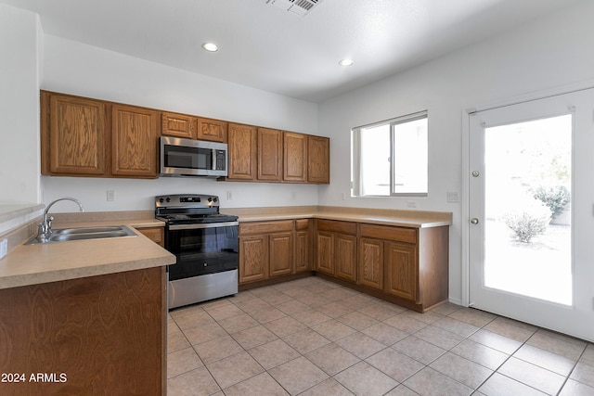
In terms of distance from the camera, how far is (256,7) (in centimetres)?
238

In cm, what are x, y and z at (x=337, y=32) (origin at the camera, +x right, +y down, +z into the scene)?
(38, -156, 273)

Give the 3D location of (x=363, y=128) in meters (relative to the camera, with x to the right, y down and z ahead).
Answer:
(0.96, -1.01, 4.21)

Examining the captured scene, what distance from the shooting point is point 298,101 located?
4.73 m

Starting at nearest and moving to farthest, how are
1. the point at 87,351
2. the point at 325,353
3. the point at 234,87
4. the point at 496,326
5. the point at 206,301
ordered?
1. the point at 87,351
2. the point at 325,353
3. the point at 496,326
4. the point at 206,301
5. the point at 234,87

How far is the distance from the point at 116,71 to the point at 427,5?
124 inches

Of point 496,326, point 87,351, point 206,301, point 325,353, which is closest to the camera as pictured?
point 87,351

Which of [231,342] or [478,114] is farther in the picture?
[478,114]

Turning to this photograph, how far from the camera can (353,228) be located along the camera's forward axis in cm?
353

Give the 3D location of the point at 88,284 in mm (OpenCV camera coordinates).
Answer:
(-828, 343, 1151)

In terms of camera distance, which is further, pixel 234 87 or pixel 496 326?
pixel 234 87

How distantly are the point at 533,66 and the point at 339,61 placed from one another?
182 cm

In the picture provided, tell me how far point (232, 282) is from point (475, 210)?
8.90ft

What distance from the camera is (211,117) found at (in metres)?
3.83

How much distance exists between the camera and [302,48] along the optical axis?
305cm

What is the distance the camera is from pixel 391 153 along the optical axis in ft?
12.6

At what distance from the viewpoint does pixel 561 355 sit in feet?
6.87

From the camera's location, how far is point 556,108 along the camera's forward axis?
95.0 inches

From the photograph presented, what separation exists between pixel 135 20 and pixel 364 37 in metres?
2.11

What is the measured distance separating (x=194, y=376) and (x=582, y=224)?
122 inches

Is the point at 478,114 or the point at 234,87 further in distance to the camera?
the point at 234,87

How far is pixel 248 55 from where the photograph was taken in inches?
126

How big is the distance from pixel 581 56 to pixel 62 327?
376 cm
